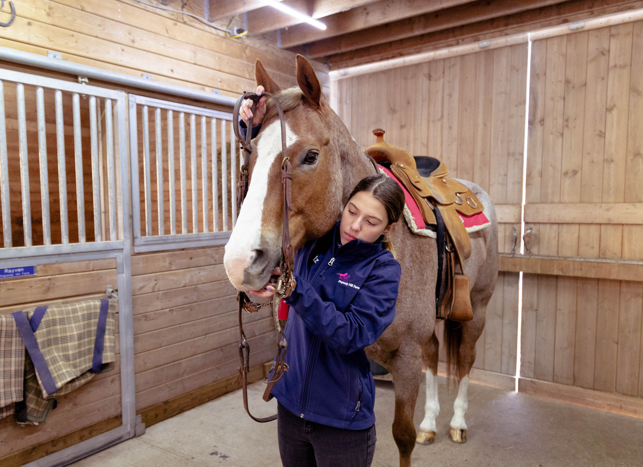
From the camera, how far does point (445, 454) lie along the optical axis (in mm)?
2146

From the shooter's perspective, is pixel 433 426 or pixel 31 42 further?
pixel 433 426

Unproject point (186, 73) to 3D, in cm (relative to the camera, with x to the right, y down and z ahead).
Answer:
(-84, -99, 252)

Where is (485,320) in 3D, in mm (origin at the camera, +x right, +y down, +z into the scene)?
(1014, 541, 2512)

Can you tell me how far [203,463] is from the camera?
204 cm

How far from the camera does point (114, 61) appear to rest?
85.4 inches

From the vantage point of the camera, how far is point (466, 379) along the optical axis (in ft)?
7.91

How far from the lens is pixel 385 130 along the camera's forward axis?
3422 mm

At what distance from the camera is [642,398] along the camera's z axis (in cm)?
254

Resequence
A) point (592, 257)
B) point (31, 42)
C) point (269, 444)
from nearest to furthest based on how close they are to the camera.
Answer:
1. point (31, 42)
2. point (269, 444)
3. point (592, 257)

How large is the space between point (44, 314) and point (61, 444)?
68cm

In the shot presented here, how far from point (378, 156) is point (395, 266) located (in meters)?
1.01

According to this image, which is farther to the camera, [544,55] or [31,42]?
[544,55]

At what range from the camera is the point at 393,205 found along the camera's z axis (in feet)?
3.24

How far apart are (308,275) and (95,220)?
1578 millimetres

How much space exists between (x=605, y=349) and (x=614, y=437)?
558 mm

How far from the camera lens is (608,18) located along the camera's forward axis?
8.25 ft

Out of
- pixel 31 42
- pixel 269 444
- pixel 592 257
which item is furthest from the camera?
pixel 592 257

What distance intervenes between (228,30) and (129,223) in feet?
4.80

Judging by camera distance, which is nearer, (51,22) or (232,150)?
(51,22)

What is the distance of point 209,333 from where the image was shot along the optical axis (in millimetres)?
2707

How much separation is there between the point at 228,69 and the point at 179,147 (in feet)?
2.28

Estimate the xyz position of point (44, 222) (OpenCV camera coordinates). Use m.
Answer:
(-1.31, -0.05, 1.92)
